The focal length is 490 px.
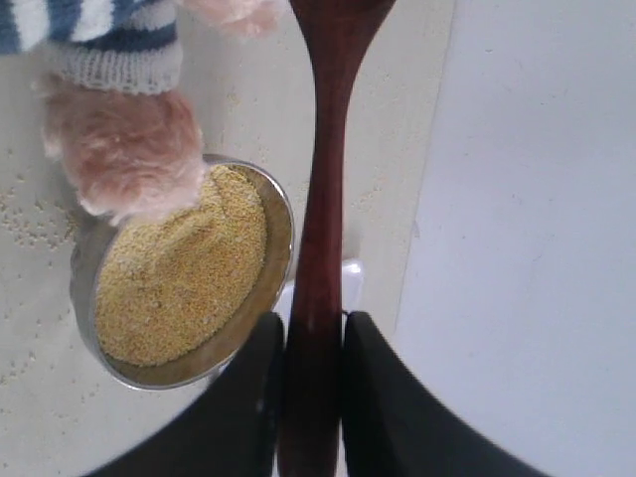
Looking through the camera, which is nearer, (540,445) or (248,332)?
(248,332)

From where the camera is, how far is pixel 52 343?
0.293m

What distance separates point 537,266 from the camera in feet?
1.751

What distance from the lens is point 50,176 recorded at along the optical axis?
0.262 m

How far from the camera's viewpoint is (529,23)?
19.46 inches

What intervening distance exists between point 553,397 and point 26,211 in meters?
0.543

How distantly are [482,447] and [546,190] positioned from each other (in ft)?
1.639

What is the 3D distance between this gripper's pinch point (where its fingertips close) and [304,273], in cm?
2.3

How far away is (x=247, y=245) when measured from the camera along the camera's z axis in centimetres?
32.6

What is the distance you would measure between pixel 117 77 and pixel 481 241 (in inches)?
19.50

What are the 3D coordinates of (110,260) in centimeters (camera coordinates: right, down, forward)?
(-10.4, 2.2, 25.0)

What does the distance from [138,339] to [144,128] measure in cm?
16.7

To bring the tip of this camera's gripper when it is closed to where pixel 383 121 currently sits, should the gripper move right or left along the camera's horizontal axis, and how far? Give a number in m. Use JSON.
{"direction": "right", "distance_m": 0.069}

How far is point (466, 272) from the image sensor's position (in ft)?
1.947

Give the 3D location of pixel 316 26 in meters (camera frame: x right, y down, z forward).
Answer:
(0.000, -0.052, 0.133)

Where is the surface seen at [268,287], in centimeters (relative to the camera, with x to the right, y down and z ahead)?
(-3.2, 4.8, 33.5)

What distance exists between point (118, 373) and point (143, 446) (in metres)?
0.211

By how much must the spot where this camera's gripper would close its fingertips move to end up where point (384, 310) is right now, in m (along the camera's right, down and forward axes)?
(0.089, 0.088, 0.515)

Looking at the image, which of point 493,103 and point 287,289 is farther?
point 493,103

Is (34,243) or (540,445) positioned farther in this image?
(540,445)

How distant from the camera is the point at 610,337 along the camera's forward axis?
0.495 metres

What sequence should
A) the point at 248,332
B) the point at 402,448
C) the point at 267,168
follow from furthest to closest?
the point at 267,168
the point at 248,332
the point at 402,448

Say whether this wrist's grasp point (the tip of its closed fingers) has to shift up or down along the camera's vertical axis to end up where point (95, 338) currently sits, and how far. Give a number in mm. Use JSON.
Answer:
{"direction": "down", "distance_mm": 26}

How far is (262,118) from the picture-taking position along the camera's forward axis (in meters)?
0.366

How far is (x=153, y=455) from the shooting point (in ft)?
0.206

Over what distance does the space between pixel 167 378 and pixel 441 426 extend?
25.0 centimetres

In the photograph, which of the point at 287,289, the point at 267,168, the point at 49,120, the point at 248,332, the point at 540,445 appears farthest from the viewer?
the point at 540,445
